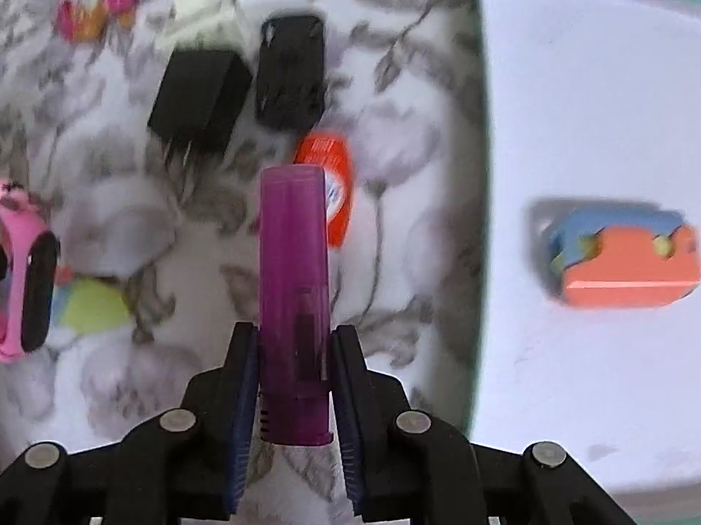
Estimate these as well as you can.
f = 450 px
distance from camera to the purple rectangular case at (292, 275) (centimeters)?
12.1 centimeters

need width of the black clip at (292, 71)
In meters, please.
0.034 meters

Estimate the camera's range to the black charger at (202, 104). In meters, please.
0.212 meters

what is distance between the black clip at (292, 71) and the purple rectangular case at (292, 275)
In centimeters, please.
12.4 centimeters

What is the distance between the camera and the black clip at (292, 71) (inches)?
8.2 inches

